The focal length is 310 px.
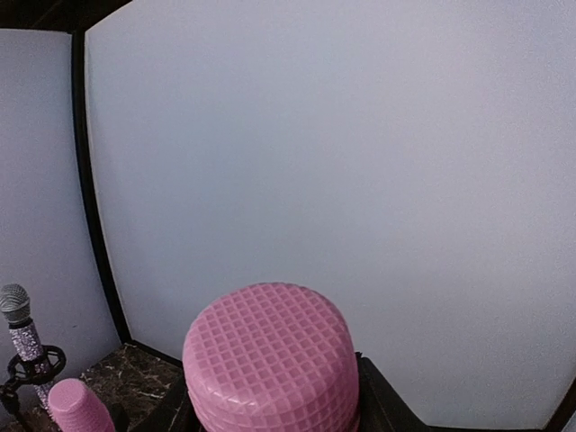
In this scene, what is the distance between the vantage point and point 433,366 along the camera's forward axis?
472 millimetres

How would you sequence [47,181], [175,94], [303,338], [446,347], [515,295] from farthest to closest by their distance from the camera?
[47,181] > [175,94] > [446,347] > [515,295] > [303,338]

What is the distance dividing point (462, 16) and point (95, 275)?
1.04m

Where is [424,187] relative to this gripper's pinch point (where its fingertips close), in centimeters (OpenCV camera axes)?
(20.9, -9.4, 32.0)

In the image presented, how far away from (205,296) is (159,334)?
0.27 m

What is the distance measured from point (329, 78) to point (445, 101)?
17.3cm

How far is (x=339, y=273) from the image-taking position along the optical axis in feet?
1.66

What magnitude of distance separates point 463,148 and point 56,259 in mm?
926

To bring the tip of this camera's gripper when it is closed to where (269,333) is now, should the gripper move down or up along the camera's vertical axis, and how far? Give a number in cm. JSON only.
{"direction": "up", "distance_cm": 2.6}

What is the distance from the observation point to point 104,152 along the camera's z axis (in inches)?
27.35

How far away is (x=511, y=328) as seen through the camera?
395 mm

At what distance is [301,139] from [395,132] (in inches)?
5.73

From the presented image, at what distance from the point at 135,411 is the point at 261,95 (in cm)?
72.4

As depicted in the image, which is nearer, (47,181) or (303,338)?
(303,338)

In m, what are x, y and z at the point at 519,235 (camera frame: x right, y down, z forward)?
(0.358, 0.028, 0.363)

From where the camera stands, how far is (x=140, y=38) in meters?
0.56

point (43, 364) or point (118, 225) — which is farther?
point (118, 225)

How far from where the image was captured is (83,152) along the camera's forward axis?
708mm

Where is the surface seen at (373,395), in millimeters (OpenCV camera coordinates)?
(25, 47, 70)

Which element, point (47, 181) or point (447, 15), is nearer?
point (447, 15)

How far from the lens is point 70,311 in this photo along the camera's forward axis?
70.3 cm

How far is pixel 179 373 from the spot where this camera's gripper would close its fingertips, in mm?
760

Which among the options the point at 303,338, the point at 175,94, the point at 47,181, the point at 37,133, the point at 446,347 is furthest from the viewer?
the point at 47,181

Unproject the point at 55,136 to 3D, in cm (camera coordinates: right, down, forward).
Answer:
(-58.5, -20.9, 63.9)

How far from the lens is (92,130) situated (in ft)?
2.30

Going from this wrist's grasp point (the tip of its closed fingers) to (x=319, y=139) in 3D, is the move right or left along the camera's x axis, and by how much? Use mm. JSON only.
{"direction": "right", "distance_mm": 61}

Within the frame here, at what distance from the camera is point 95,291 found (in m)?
0.79
